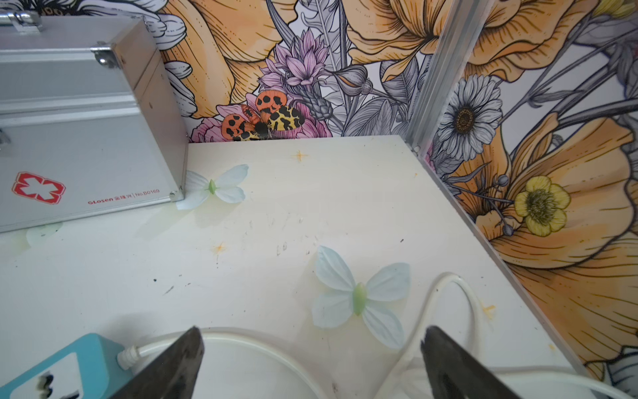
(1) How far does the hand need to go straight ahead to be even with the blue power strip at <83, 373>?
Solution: Close to 24 millimetres.
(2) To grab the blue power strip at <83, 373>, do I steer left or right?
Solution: That's left.
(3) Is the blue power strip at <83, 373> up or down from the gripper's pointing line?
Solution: Go down.
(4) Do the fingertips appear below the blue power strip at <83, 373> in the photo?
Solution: No.
